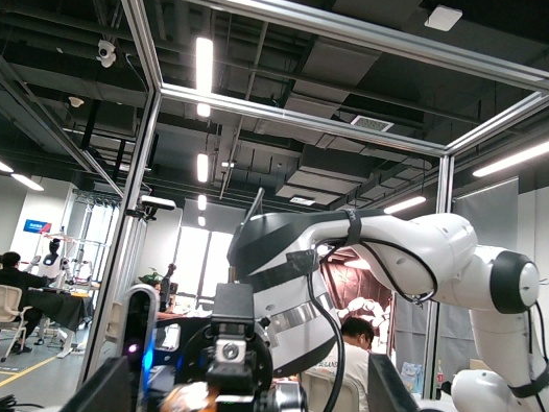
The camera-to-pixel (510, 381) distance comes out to 70 cm.
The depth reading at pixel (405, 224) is 58 cm.
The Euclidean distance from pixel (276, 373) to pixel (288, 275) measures 10 cm.
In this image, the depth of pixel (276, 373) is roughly 40 cm.
